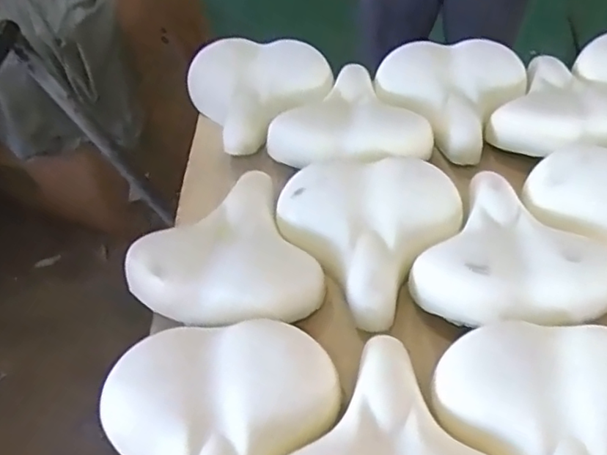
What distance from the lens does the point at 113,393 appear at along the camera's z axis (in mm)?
621

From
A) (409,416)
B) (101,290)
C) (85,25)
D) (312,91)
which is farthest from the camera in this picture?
(101,290)

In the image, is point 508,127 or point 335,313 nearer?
point 335,313

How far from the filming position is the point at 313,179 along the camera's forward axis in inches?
30.57

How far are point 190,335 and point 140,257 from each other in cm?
14.8

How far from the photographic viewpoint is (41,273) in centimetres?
170.5

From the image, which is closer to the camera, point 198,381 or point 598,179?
point 198,381

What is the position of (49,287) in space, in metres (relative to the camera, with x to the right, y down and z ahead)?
(-0.744, 0.176, 1.726)

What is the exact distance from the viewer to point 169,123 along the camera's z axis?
1759mm

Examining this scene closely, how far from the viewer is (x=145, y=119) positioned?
5.336ft

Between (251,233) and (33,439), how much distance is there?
1128 millimetres

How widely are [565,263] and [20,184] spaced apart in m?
1.408

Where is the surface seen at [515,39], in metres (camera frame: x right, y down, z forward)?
(0.532, -0.472, 1.436)

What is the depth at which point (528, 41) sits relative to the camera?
1.458 m

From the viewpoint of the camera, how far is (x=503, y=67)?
0.952 metres

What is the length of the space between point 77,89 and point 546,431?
1.229 meters

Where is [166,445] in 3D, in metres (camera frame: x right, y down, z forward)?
(-0.136, 0.218, 0.584)

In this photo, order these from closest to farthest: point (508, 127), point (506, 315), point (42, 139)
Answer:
point (506, 315) → point (508, 127) → point (42, 139)

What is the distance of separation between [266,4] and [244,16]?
3.62 inches

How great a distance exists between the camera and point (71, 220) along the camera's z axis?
1.725 meters

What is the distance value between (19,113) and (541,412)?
1.299 meters

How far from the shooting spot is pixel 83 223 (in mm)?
1747
